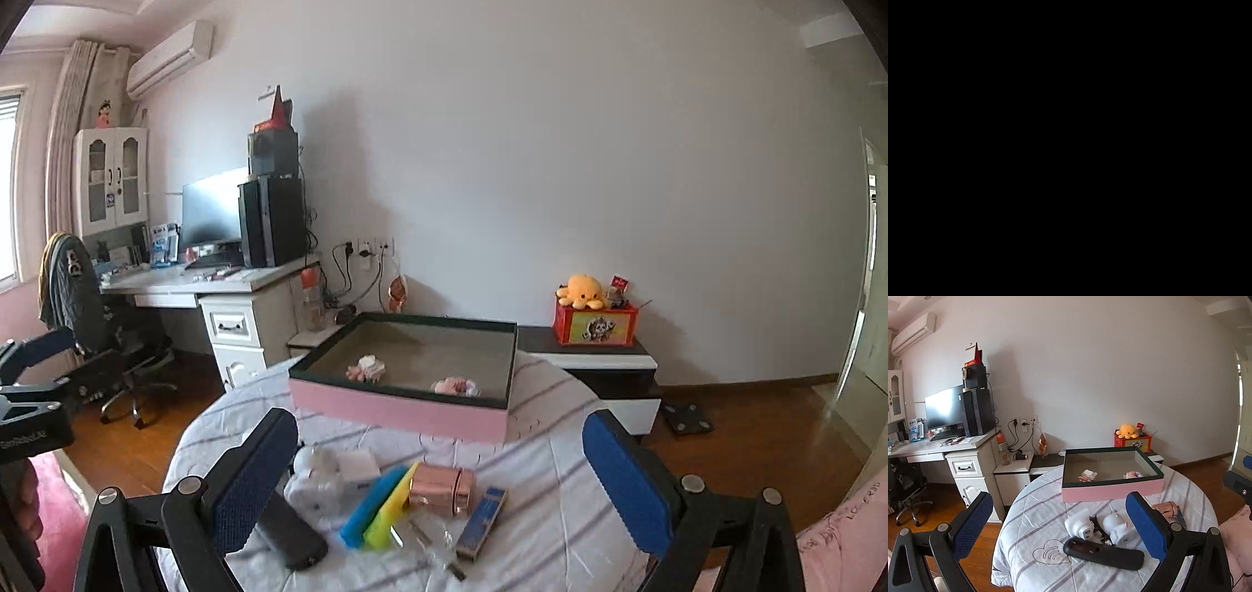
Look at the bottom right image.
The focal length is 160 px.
Input: which is nearer, the white desk seen at 937,447 or the black remote seen at 1103,555
[1] the white desk
[2] the black remote
Output: [2]
Input: Of pixel 1037,470 and the white toy seen at 1116,526, which has the smaller depth?
[1] the white toy seen at 1116,526
[2] pixel 1037,470
Output: [1]
Input: which one is more distant pixel 1095,417 or the striped cloth-covered table seen at 1050,582
[1] the striped cloth-covered table seen at 1050,582
[2] pixel 1095,417
Output: [2]
